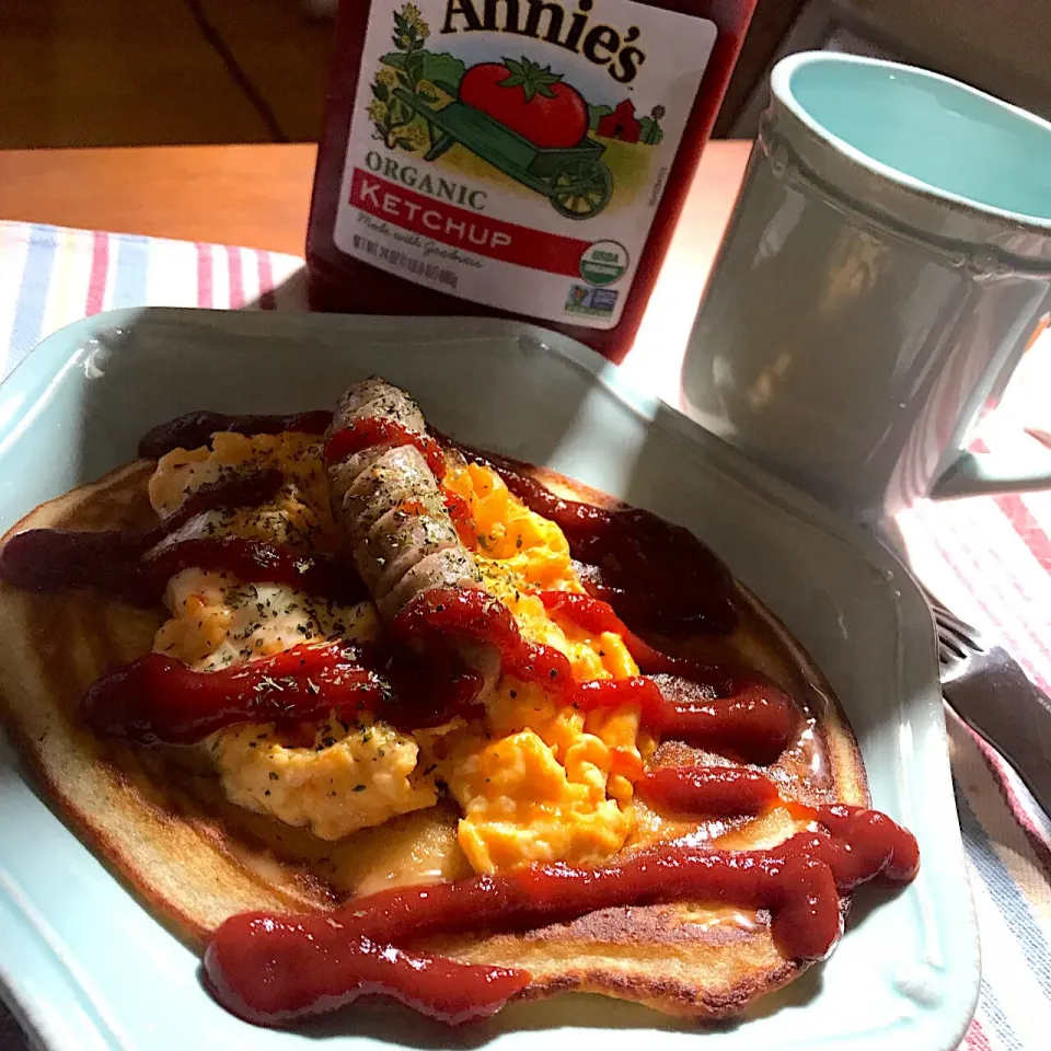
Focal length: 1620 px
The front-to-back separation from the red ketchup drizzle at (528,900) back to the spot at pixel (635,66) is 7 cm.
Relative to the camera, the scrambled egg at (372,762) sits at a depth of 31 cm.
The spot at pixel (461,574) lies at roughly 33 cm from the camera.
